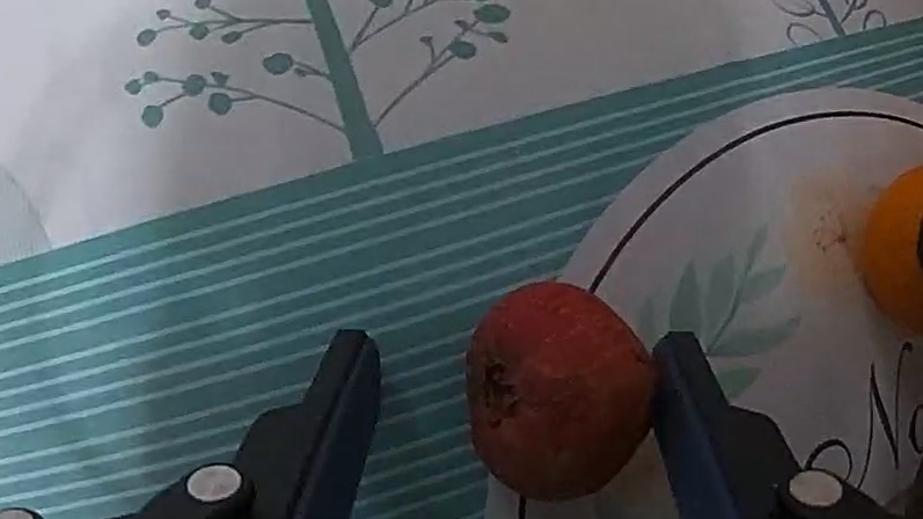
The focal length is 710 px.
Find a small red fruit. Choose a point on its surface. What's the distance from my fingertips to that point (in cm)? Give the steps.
Where the fingertips would meet: at (502, 356), depth ≈ 13.1 cm
Small red fruit: at (556, 377), depth ≈ 10.3 cm
Ahead = object depth - fingertip depth = 10.3 - 13.1 = -2.8 cm
Right of the fingertips ≈ 0.8 cm
Down from the fingertips ≈ -0.4 cm
Total distance = √(ahead² + right² + down²) = √((-2.8)² + 0.8² + (-0.4)²) = 2.9 cm
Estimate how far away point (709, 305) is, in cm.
14.3
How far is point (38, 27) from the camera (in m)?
0.13
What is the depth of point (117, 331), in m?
0.12
